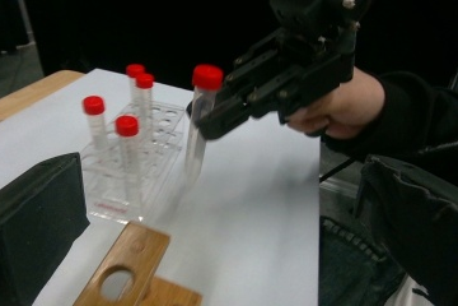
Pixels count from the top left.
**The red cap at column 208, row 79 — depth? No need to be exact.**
20 cm

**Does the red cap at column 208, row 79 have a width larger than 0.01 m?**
Yep

